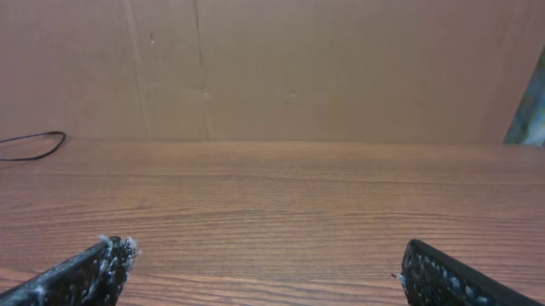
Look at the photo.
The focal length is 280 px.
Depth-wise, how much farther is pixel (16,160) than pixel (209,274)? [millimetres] 257mm
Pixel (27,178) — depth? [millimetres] 497mm
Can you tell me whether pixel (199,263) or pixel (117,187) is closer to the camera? pixel (199,263)
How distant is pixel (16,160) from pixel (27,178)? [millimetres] 110mm
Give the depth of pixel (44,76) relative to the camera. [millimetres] 607mm
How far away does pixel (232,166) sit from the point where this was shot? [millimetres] 532mm
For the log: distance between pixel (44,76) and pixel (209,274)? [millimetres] 608mm
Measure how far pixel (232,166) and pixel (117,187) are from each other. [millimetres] 201mm
